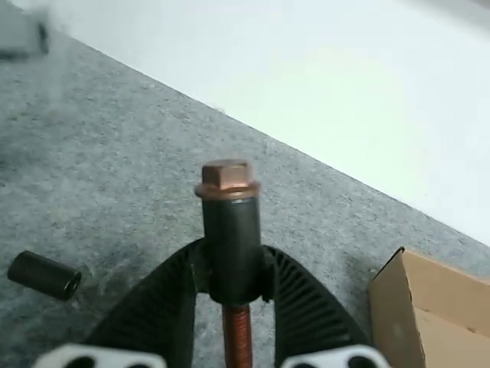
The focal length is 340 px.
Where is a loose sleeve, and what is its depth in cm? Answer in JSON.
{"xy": [42, 274], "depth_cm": 19.0}
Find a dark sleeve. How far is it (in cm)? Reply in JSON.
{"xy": [230, 242], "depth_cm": 10.9}
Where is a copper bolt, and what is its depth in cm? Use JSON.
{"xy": [225, 177], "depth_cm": 10.9}
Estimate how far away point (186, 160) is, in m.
0.348
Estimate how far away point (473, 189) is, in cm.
40.6
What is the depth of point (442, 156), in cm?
40.1
